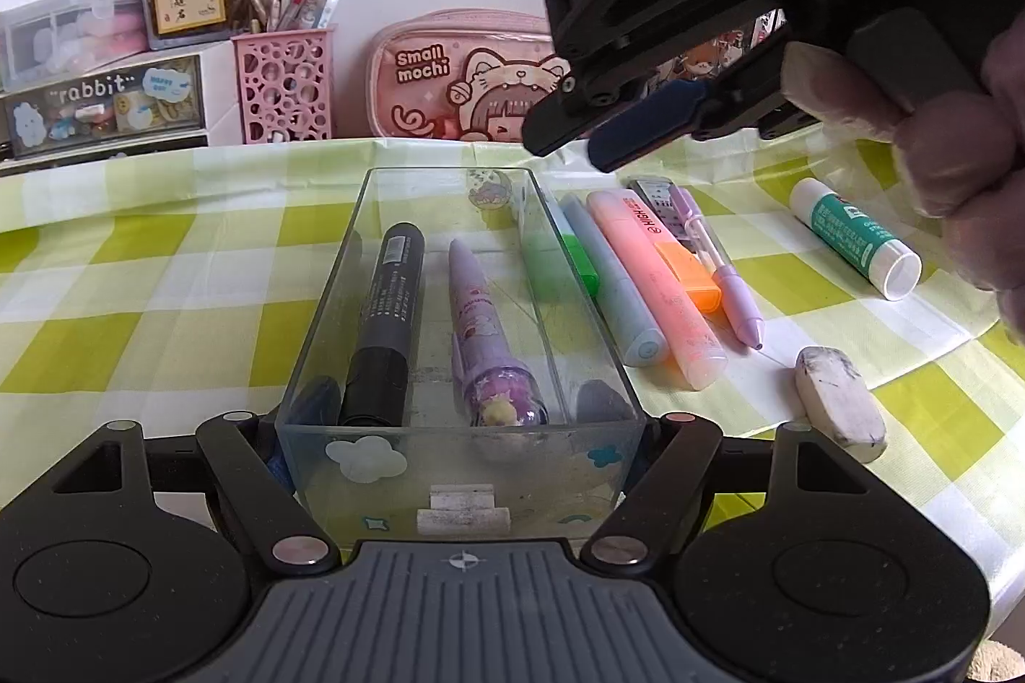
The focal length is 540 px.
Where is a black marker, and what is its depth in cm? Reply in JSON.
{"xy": [388, 320], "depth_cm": 17.2}
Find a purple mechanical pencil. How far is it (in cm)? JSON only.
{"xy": [724, 277], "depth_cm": 21.5}
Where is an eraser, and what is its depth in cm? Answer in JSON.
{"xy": [839, 403], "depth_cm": 14.2}
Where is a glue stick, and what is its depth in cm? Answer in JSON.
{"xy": [854, 237], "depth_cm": 24.3}
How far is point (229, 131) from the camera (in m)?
0.341
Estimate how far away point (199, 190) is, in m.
0.290
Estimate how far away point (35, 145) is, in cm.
26.2
